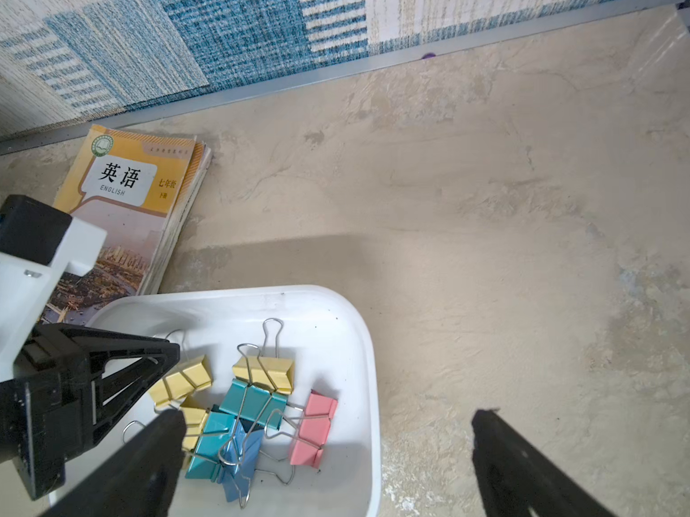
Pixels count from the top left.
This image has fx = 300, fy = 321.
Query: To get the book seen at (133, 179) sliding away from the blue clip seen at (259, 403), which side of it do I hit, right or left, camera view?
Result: Right.
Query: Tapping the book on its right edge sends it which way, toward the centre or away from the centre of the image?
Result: Away from the centre.
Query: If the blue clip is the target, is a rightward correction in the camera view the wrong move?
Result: Yes.
